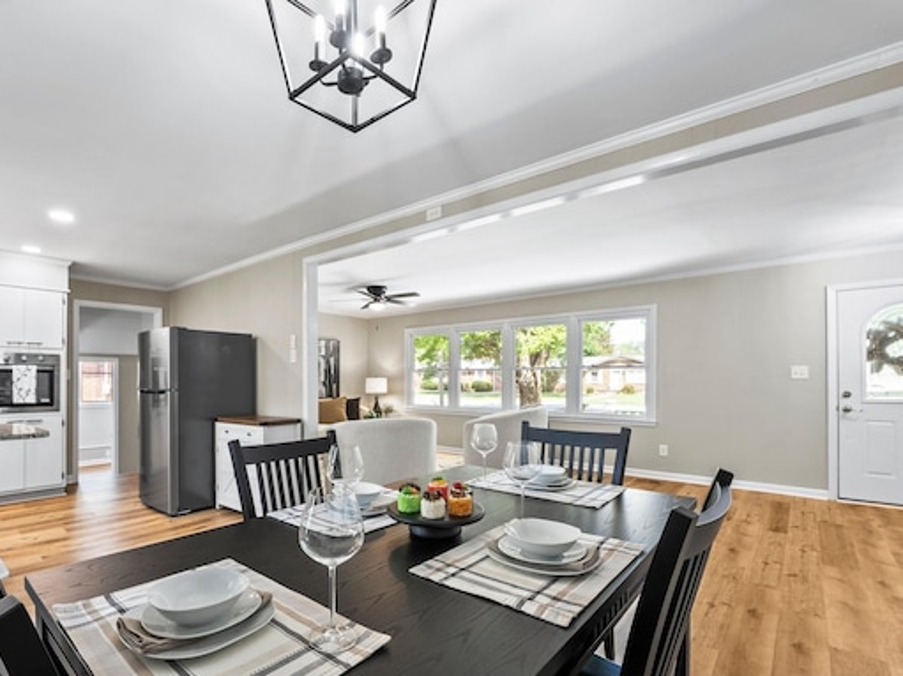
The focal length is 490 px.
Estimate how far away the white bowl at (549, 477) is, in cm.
189.7
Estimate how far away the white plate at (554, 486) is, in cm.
189.7
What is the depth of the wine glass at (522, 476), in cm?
172.3
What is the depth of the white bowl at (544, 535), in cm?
122.2
